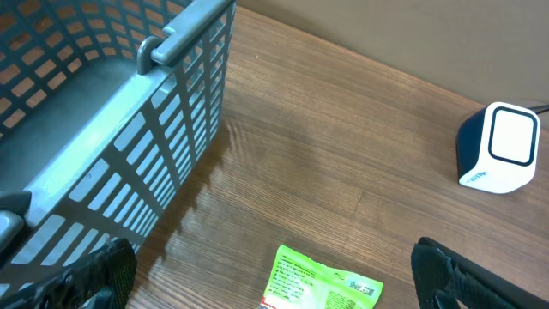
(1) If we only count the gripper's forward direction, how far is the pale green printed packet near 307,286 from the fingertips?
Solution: about 166 millimetres
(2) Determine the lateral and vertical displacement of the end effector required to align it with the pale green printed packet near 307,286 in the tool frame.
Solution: right: 41 millimetres, down: 224 millimetres
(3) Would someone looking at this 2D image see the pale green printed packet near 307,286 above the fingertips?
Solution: no
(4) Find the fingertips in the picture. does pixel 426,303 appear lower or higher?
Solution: lower
